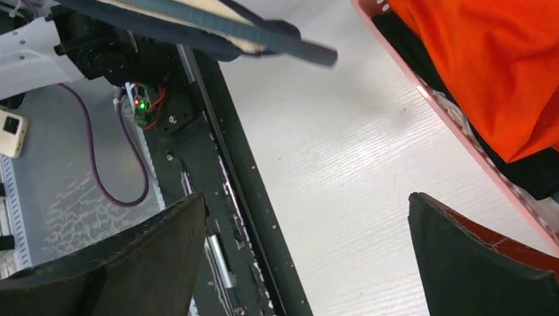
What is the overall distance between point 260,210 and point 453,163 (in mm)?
240

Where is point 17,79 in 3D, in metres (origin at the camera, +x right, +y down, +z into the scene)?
(-0.291, -0.088, 0.451)

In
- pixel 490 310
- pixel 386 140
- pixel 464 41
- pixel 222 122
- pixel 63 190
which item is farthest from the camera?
pixel 63 190

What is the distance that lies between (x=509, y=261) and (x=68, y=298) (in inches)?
3.33

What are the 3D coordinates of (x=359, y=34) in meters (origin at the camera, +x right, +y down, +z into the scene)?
(0.090, -0.138, 0.423)

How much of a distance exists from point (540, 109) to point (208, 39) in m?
0.243

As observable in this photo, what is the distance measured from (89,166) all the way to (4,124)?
10.37 inches

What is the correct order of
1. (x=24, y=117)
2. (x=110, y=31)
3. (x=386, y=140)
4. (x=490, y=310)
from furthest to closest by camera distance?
(x=24, y=117) > (x=110, y=31) > (x=386, y=140) > (x=490, y=310)

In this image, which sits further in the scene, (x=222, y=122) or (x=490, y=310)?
(x=222, y=122)

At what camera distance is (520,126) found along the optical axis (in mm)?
253

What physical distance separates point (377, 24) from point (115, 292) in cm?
31.7

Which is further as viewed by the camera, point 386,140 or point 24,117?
point 24,117

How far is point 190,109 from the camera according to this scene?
0.534m

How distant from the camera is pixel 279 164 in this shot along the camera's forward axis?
469mm

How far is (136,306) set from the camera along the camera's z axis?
0.303 feet

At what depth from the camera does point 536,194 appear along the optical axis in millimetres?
274

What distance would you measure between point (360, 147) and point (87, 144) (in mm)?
473

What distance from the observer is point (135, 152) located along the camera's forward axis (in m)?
0.596

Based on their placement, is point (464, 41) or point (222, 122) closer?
point (464, 41)

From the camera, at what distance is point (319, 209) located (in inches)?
17.19

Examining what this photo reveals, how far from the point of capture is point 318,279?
0.433m

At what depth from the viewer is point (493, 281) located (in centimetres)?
7.7

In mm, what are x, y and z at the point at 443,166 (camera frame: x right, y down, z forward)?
(163, 8, 368)
